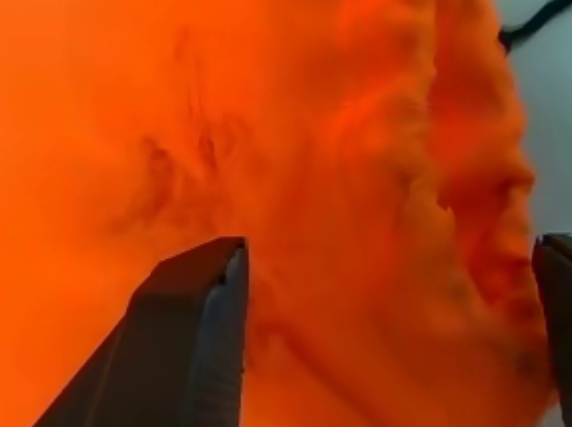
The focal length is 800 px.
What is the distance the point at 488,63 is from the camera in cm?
11.1

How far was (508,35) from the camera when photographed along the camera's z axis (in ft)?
0.376

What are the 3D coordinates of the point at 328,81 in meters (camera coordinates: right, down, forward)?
(0.006, -0.019, 0.110)

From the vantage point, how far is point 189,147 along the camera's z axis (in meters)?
0.120

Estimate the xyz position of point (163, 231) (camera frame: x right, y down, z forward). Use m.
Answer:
(-0.018, 0.003, 0.121)

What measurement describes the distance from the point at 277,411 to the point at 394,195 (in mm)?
33

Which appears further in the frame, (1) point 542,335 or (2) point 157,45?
(2) point 157,45

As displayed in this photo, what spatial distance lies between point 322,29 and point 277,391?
0.168 feet

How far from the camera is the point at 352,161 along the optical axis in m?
0.104

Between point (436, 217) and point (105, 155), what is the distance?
0.180 ft

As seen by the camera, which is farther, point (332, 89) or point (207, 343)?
point (332, 89)

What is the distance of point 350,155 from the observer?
0.343ft

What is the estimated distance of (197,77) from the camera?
12.2cm

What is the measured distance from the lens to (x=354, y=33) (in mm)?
110

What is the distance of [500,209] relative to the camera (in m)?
0.105

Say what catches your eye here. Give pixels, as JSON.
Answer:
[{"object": "orange pouch", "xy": [41, 123]}]

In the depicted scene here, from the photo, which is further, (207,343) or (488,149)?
(488,149)

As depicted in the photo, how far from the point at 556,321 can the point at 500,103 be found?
0.111 feet
